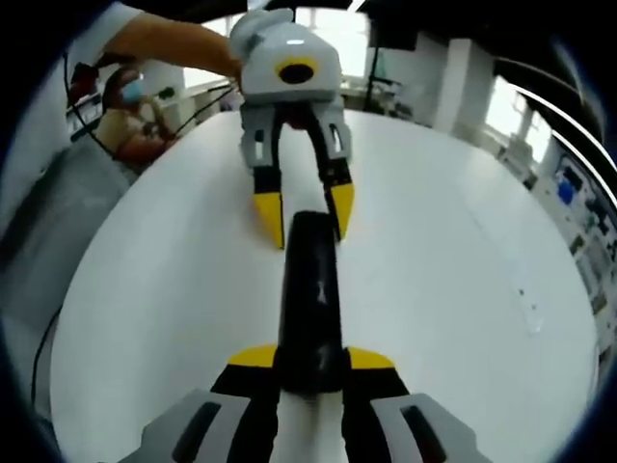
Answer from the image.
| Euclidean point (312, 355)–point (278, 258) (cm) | 9.3 |
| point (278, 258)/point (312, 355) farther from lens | point (278, 258) |
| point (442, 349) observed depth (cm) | 12.3 |
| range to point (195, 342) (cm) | 12.1 |
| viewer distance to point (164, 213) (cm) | 20.6 |
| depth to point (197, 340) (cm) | 12.2 |
